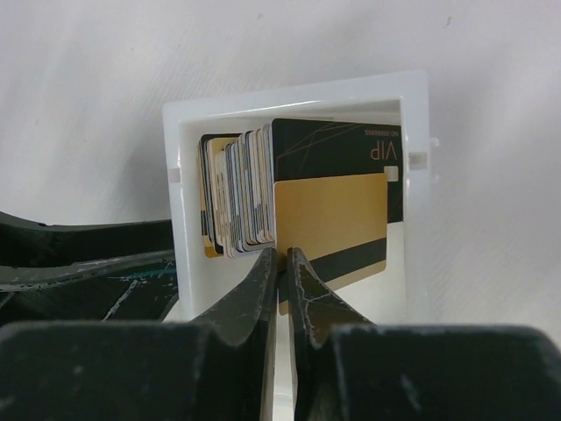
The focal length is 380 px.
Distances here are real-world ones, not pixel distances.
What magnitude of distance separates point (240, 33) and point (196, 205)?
0.411ft

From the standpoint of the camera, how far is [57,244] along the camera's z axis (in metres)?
0.219

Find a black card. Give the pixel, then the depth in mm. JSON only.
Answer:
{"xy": [337, 145], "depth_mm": 177}

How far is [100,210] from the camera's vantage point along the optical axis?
300mm

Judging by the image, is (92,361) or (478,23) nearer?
(92,361)

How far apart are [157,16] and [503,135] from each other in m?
0.234

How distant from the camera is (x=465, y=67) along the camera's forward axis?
0.205m

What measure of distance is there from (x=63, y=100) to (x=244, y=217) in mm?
212

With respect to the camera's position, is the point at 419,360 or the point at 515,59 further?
the point at 515,59

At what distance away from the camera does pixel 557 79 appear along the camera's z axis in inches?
7.54

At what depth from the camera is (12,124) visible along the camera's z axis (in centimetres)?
31.9

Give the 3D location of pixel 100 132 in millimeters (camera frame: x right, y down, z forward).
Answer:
(-138, -60, 290)

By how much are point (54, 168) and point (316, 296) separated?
29.5 centimetres

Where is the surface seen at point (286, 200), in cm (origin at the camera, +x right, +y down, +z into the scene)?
(0.2, -0.4, 14.9)

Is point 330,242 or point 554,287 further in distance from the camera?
point 554,287

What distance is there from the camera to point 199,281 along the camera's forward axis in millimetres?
190

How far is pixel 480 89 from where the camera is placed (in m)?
0.203

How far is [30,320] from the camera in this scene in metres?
0.165

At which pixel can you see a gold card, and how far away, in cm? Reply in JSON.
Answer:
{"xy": [332, 219], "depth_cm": 16.7}
